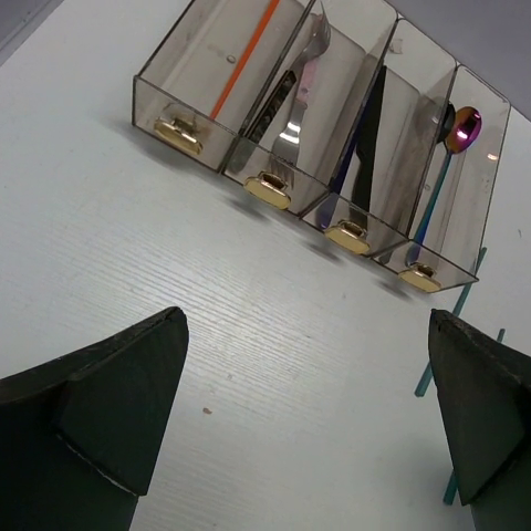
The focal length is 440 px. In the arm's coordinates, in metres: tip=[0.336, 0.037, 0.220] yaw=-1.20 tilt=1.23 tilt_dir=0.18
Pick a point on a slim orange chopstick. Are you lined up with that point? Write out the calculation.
Slim orange chopstick: pixel (267, 17)
Where the gripper would land if lowered straight down: (189, 364)
Gap right in the image ≈ 0.041 m
Gap up in the image ≈ 0.340 m
Image right, in the arm's axes = (cos(yaw), sin(yaw)) = (cos(-1.20), sin(-1.20)) = (0.362, -0.932)
Image up, in the arm's axes = (-sin(yaw), cos(yaw)) = (0.932, 0.362)
Move = gap right · image right + gap up · image up = 0.041 · (0.362, -0.932) + 0.340 · (0.932, 0.362) = (0.332, 0.085) m
Target = tip + move = (0.336, 0.037) + (0.332, 0.085) = (0.668, 0.122) m
Length of the move = √(0.332² + 0.085²) = 0.343 m
Lined up (within 0.02 m)? 0.343 ≥ 0.02, so no
